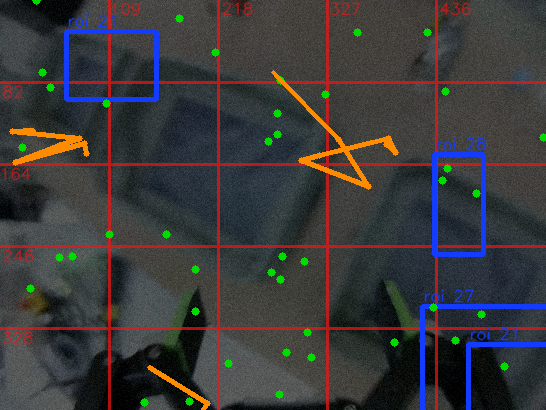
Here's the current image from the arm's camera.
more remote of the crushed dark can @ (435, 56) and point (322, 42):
point (322, 42)
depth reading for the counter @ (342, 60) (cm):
39.8
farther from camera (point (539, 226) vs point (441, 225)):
point (441, 225)
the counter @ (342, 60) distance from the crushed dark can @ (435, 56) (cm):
13.3
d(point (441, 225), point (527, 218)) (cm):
10.9
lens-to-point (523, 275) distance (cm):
29.5
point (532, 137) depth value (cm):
31.0
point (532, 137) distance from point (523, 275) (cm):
18.5
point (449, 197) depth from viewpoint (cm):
33.0
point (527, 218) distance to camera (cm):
25.4
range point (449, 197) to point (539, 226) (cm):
11.9
